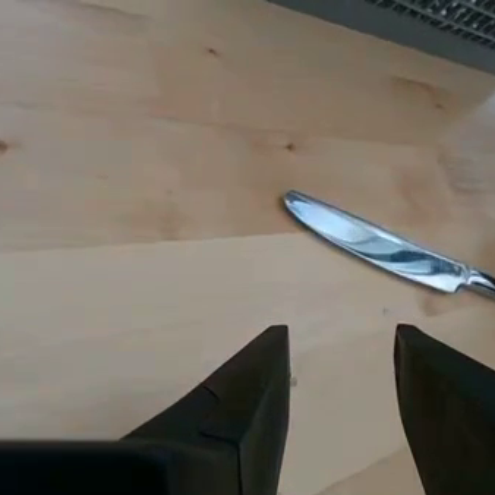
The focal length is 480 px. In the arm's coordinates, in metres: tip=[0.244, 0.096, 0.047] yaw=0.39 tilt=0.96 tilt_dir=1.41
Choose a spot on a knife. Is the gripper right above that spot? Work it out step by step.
Knife: at (428, 268)
Going straight down, the gripper lands at: (229, 386)
Error right in the picture: about 0.101 m
Error up in the picture: about 0.067 m
Picture right, in the arm's axes = (cos(yaw), sin(yaw)) = (cos(0.39), sin(0.39)) = (0.925, 0.380)
Picture up, in the arm's axes = (-sin(yaw), cos(yaw)) = (-0.380, 0.925)
Move = error right * picture right + error up * picture up = 0.101 * (0.925, 0.380) + 0.067 * (-0.380, 0.925) = (0.068, 0.100) m
Target = tip + move = (0.244, 0.096) + (0.068, 0.100) = (0.312, 0.196) m
Distance to move = sqrt(0.068^2 + 0.100^2) = 0.121 m
Lined up (within 0.02 m)? 0.121 >= 0.02, so no
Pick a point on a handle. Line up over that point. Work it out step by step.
Handle: at (482, 283)
Going straight down, the gripper lands at: (229, 386)
Error right in the picture: about 0.145 m
Error up in the picture: about 0.069 m
Picture right, in the arm's axes = (cos(yaw), sin(yaw)) = (cos(0.39), sin(0.39)) = (0.925, 0.380)
Picture up, in the arm's axes = (-sin(yaw), cos(yaw)) = (-0.380, 0.925)
Move = error right * picture right + error up * picture up = 0.145 * (0.925, 0.380) + 0.069 * (-0.380, 0.925) = (0.108, 0.119) m
Target = tip + move = (0.244, 0.096) + (0.108, 0.119) = (0.352, 0.215) m
Distance to move = sqrt(0.108^2 + 0.119^2) = 0.161 m
Lined up already (within 0.02 m)? 0.161 >= 0.02, so no
